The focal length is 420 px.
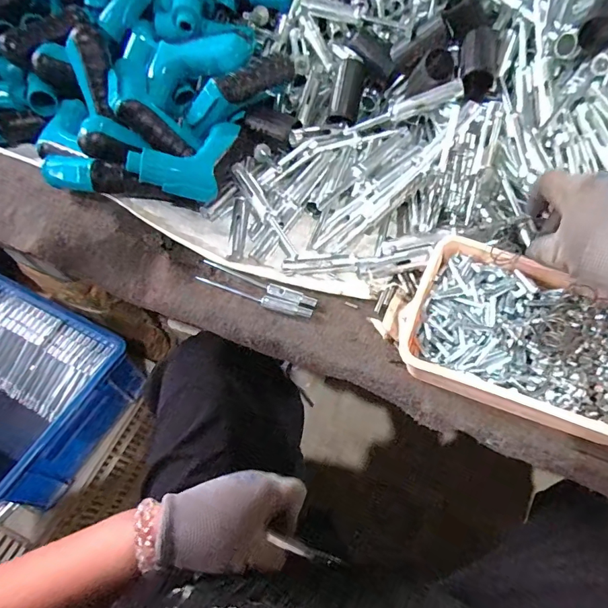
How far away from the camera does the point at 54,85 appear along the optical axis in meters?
0.543

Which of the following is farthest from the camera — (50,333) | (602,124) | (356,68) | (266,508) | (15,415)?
(15,415)

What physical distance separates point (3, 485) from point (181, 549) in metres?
0.356

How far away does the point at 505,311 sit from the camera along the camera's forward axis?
0.351 m

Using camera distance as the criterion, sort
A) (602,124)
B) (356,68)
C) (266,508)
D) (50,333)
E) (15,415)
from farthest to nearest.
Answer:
(15,415) > (50,333) > (356,68) > (602,124) > (266,508)

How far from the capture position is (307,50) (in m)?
0.536

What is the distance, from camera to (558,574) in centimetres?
40.8

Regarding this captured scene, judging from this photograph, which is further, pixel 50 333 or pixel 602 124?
pixel 50 333

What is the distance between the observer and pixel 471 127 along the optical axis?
1.457 ft

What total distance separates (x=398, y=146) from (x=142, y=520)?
0.431 meters

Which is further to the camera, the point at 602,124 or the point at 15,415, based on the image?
the point at 15,415

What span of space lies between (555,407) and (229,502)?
0.271 metres

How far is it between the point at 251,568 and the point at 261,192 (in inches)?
14.35

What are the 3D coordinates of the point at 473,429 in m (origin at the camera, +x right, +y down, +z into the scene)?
(0.144, 0.107, 0.345)

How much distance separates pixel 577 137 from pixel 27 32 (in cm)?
62.7

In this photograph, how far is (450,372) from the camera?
336 mm

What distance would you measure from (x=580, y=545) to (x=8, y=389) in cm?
80.5

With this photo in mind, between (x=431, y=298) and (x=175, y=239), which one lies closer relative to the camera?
(x=431, y=298)

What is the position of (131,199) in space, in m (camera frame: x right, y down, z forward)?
(-0.181, -0.109, 0.464)

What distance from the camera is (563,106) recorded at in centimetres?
42.0

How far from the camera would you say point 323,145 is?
483 mm

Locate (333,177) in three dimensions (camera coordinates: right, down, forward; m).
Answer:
(0.034, -0.138, 0.476)

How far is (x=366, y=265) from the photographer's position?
42.1 centimetres
